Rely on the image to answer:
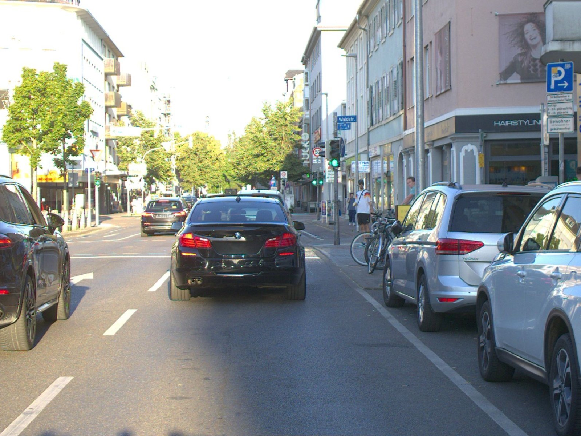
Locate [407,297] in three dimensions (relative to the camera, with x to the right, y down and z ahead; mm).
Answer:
(1487, 1011, 15879)

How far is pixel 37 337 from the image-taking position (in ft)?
38.7

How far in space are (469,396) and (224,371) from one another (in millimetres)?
2271

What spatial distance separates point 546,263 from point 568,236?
17.3 inches

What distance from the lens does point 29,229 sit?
12.2m

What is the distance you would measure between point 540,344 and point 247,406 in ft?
6.92

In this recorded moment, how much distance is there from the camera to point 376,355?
1179cm

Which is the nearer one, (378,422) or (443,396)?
(378,422)

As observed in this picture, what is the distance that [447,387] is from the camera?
9.89m

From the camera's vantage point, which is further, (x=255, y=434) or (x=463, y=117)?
(x=463, y=117)

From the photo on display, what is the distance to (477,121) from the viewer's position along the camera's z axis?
38.2 m

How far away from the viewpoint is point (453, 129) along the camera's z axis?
40.7 metres

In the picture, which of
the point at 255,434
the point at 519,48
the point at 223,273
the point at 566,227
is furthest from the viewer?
the point at 519,48

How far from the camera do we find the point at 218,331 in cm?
1366

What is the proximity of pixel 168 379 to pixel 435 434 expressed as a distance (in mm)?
2895

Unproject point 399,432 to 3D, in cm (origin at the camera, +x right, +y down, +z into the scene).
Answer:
(70, 137, 804)

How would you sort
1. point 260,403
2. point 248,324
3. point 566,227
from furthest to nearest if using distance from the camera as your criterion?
point 248,324 > point 260,403 > point 566,227

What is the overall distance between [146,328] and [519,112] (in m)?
25.6

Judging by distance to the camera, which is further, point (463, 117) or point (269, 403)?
point (463, 117)

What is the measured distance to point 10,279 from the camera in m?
11.0

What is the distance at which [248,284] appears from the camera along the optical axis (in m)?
16.3

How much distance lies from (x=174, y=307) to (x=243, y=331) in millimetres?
2912

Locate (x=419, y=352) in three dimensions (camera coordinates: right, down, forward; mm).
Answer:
(1264, 1299, 12156)
